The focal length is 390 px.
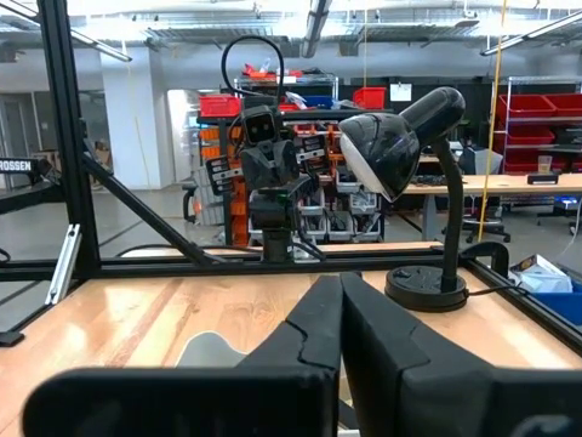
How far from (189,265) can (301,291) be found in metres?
0.233

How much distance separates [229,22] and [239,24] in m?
0.116

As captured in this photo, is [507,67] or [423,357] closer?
[423,357]

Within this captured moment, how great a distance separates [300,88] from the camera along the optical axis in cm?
358.5

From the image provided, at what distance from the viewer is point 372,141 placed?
19.53 inches

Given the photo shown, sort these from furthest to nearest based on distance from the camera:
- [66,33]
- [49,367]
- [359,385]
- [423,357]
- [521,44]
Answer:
[521,44] → [66,33] → [49,367] → [359,385] → [423,357]

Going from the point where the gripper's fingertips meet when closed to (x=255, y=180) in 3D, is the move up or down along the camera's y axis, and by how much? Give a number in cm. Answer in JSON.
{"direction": "up", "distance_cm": 8.6}

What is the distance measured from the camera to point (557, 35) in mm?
4603

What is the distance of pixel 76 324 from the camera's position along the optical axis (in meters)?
0.559

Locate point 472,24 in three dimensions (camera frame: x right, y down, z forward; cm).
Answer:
(211.4, -225.6, 450.9)

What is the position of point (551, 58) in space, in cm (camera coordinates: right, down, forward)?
(319.9, -196.2, 472.5)

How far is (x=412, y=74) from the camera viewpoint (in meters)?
4.831

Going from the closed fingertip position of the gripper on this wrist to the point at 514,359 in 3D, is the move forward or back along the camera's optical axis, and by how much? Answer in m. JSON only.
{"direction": "forward", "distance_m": 0.332}

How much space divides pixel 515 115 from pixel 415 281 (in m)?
3.499

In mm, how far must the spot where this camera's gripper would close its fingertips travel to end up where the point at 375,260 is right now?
659

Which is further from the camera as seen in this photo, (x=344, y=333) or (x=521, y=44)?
(x=521, y=44)

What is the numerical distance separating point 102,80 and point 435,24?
4.144 metres

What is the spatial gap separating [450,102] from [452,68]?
4.999 m

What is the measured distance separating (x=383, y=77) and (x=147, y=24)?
9.504 ft

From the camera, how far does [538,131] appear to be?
346.4 cm

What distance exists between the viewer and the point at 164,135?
17.262 ft

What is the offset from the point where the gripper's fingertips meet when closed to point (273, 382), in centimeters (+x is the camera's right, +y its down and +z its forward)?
(-1.4, -0.4, -7.3)

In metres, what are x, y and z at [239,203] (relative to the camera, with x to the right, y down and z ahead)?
(-0.337, -0.099, 2.583)

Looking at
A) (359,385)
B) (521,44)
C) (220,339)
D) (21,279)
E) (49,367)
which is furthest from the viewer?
(521,44)

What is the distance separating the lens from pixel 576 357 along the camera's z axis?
438 millimetres

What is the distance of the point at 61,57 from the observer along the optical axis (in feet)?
2.169
